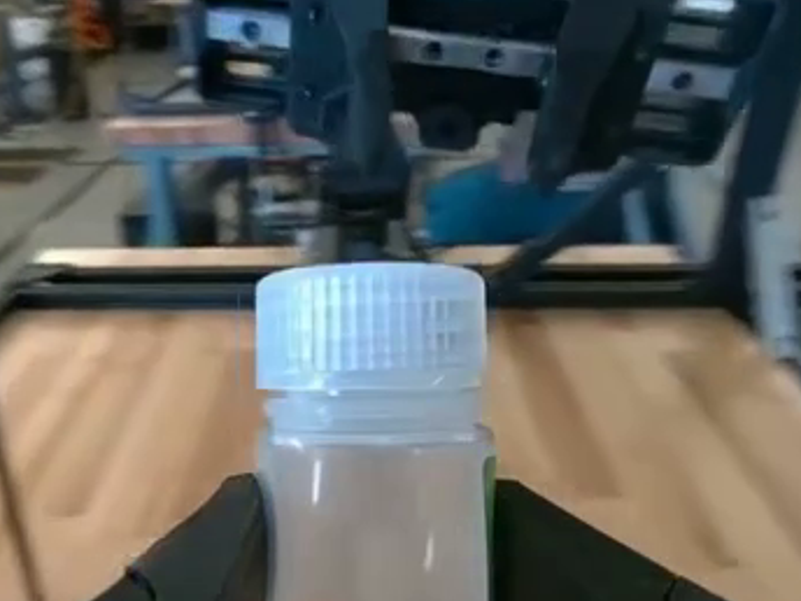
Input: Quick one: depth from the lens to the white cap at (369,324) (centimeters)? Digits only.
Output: 9.7
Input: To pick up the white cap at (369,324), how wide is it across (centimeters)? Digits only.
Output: 1.6
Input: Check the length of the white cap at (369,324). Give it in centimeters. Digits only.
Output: 3.1
